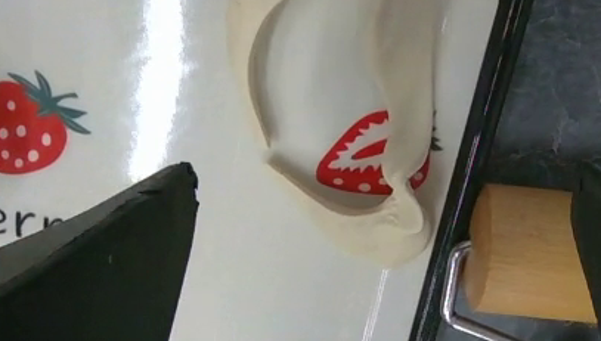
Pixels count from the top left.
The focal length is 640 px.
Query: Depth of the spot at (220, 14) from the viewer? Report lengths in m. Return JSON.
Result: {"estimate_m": 0.200}
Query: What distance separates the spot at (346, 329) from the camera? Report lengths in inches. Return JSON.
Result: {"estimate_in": 9.6}
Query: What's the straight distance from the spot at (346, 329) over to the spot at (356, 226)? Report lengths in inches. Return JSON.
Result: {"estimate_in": 1.8}
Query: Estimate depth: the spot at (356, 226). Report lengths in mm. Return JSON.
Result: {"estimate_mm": 224}
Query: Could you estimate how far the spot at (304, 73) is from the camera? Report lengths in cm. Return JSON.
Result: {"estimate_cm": 20.4}
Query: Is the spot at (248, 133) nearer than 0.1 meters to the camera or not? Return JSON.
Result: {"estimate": false}
